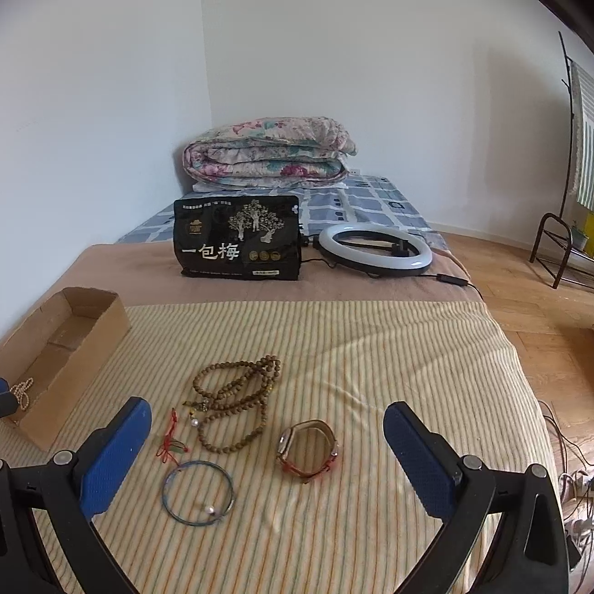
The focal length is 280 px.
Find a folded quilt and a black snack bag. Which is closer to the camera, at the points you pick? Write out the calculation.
Folded quilt: pixel (267, 153), depth ≈ 104.1 cm
Black snack bag: pixel (237, 245), depth ≈ 48.6 cm
Comparison: 48.6 < 104.1
Closer to the camera: black snack bag
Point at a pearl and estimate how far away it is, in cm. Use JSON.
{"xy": [209, 510], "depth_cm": 20.5}
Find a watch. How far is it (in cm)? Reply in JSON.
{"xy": [308, 450], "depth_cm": 25.3}
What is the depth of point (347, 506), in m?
0.202
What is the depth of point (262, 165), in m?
1.075
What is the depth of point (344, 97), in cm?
114.1
